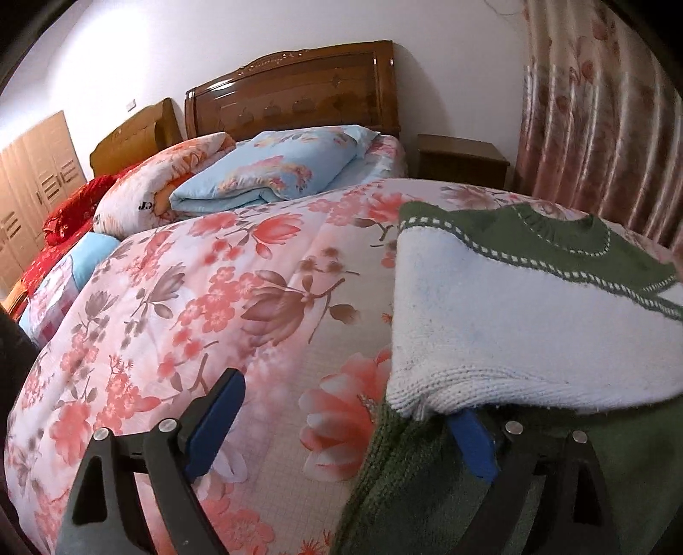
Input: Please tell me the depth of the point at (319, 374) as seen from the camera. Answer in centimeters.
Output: Around 14.7 cm.
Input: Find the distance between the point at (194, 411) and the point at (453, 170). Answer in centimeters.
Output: Around 136.9 cm.
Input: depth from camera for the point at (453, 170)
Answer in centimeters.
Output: Around 110.2 cm.
